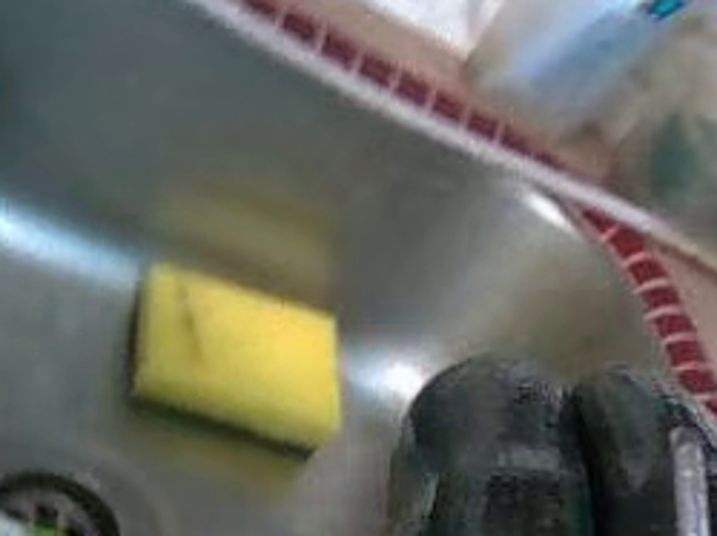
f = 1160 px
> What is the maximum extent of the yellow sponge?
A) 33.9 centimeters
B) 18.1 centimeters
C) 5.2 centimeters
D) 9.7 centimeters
D
